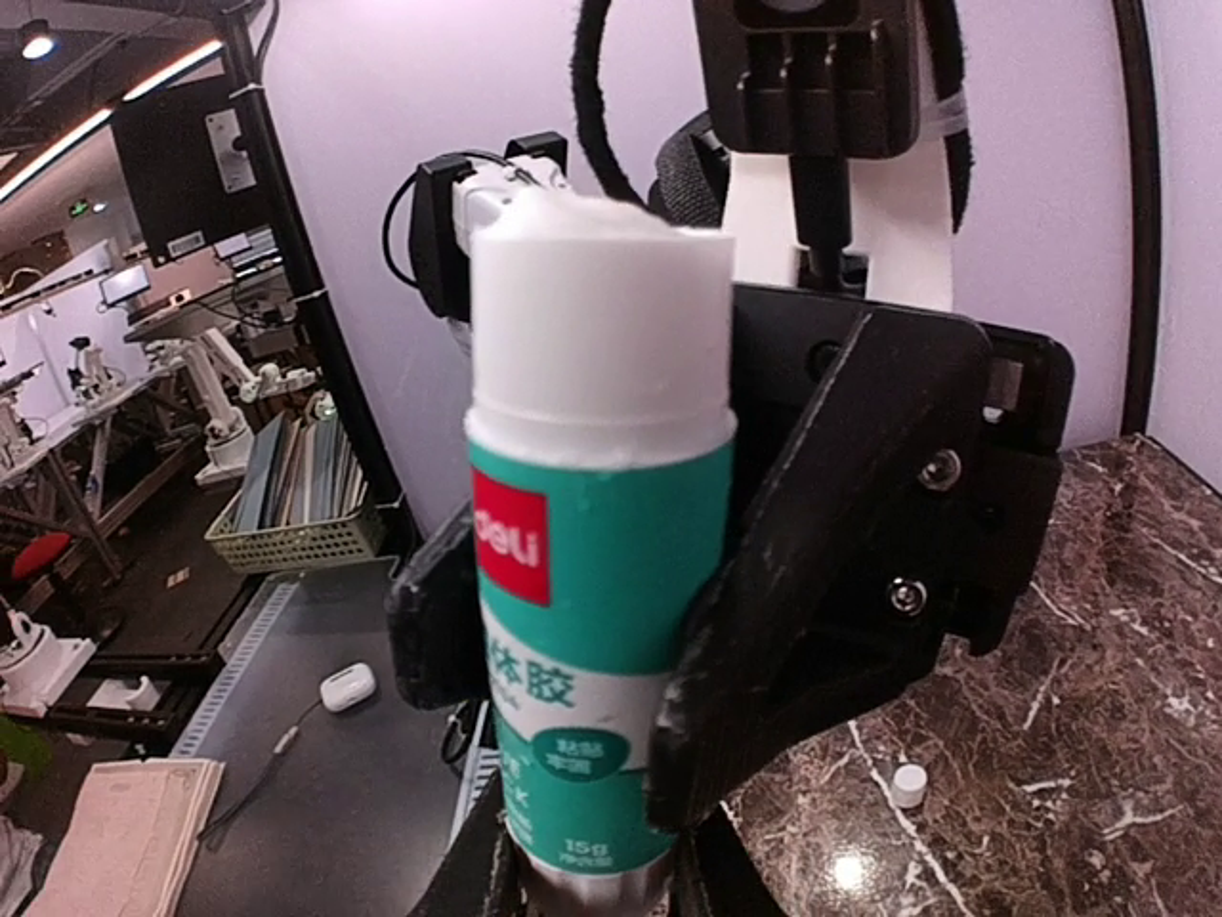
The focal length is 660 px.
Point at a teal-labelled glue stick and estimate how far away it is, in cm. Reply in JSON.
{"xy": [600, 421], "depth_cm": 4.7}
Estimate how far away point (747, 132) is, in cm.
9.8
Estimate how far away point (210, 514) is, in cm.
315.7
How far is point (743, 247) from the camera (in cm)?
13.1
